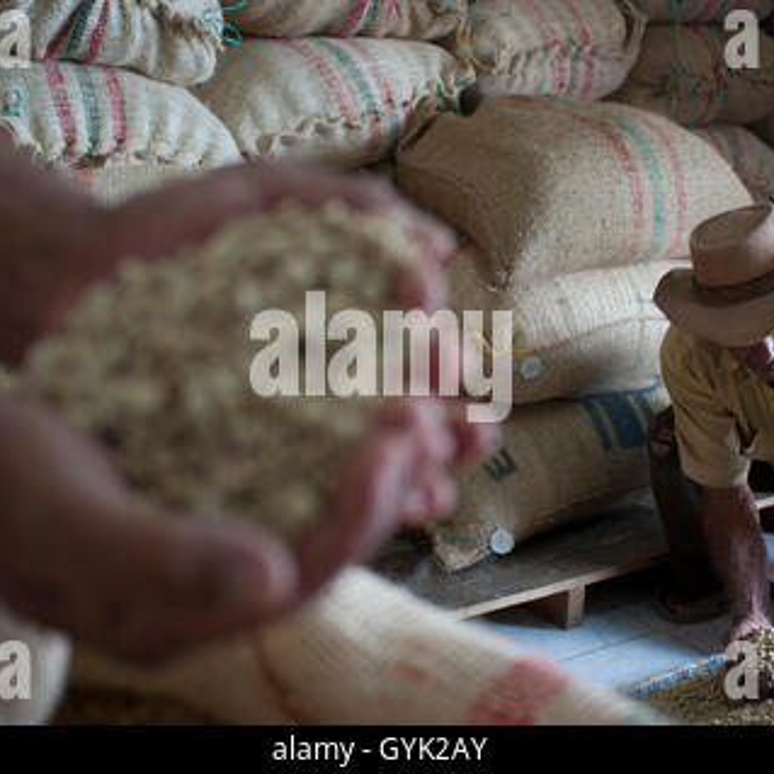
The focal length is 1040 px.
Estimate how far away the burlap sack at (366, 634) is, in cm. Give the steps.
Opposite edges: (72, 682), (587, 682)
Physical span ≈ 34.6 cm
Span in the image = 587 - 72 = 515 px
Distance = focal length × physical span / span in the image = 1040 × 34.6 / 515 = 69.9 cm
